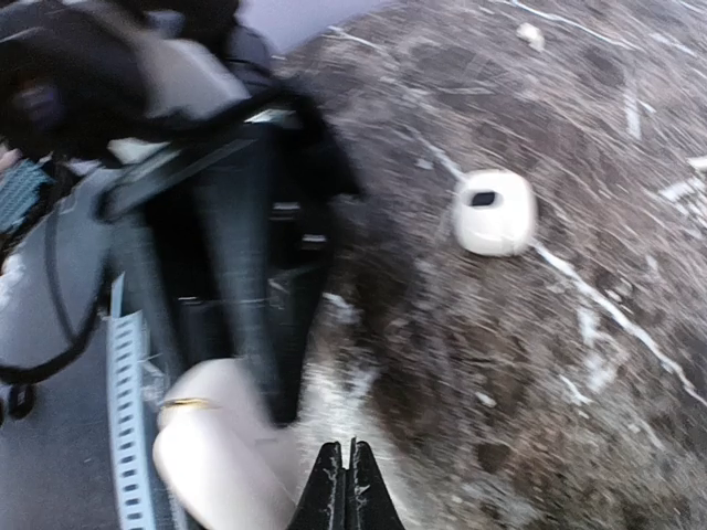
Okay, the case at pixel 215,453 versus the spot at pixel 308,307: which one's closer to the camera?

the case at pixel 215,453

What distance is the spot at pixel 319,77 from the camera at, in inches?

approximately 14.5 in

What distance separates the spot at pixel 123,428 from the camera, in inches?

approximately 9.4 in

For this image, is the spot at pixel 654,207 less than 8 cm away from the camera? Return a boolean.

false

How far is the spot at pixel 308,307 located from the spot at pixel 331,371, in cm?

approximately 9.4 cm

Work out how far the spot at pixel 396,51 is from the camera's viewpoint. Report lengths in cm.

approximately 34.5 cm

